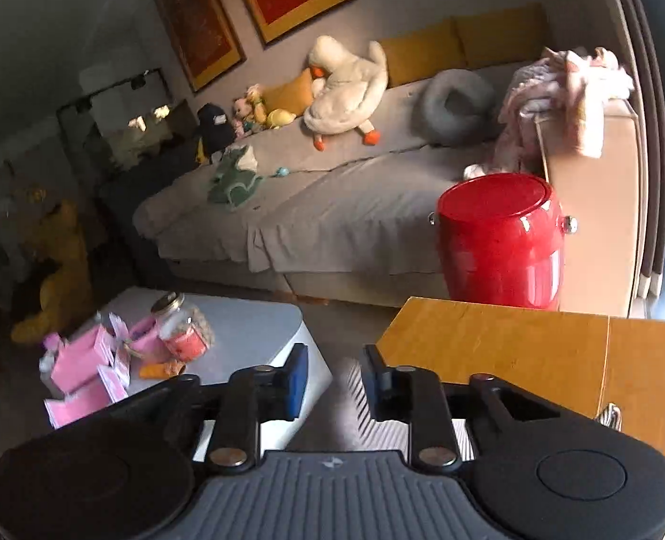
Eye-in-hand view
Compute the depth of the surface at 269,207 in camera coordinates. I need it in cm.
roughly 148.8 cm
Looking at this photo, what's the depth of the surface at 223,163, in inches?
roughly 83.2 in
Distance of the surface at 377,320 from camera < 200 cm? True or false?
true
